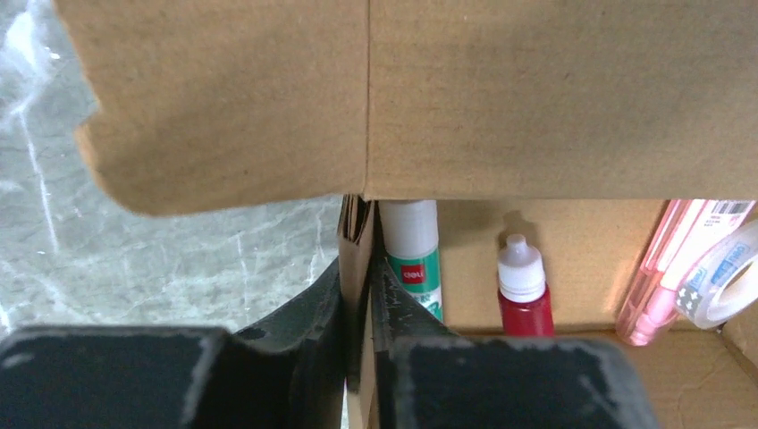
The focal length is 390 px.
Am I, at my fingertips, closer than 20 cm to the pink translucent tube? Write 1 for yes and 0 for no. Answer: 1
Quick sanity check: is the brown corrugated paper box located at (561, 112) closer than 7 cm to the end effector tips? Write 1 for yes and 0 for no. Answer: 0
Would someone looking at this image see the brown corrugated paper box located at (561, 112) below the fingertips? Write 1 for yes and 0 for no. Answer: 0
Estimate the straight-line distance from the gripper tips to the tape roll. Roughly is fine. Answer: 13 cm
